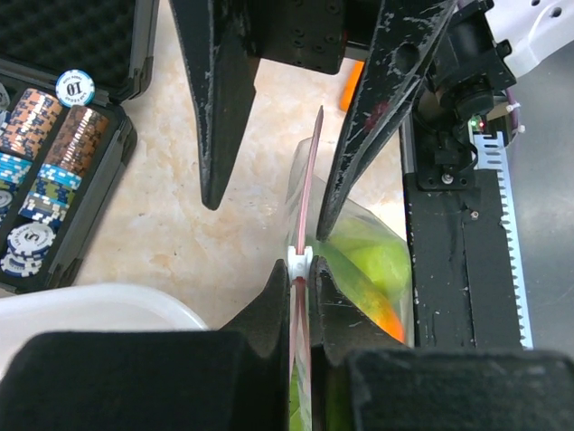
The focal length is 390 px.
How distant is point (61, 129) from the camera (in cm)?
40.0

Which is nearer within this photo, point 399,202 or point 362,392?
point 362,392

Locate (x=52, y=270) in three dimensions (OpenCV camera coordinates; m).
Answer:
(-0.222, 0.052, 0.378)

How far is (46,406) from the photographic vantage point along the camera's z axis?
3.1 centimetres

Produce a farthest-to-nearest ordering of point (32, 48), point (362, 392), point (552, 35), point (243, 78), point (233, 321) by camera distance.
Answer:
point (32, 48) → point (552, 35) → point (243, 78) → point (233, 321) → point (362, 392)

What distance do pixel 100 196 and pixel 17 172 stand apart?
7.6 cm

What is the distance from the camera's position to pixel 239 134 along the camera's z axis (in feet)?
0.589

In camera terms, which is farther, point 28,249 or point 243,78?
point 28,249

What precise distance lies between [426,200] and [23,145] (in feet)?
1.416

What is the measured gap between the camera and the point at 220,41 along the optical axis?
0.137m

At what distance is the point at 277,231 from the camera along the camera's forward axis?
1.461 ft

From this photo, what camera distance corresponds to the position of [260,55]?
18.9cm

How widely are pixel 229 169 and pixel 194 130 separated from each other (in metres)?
0.315

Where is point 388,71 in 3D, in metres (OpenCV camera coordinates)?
(0.032, -0.046, 0.123)

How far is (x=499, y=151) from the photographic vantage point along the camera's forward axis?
18.60 inches

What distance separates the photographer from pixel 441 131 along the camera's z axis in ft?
1.501

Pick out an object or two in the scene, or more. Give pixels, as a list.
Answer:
- zipper [305, 194]

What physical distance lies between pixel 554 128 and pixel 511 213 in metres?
0.136
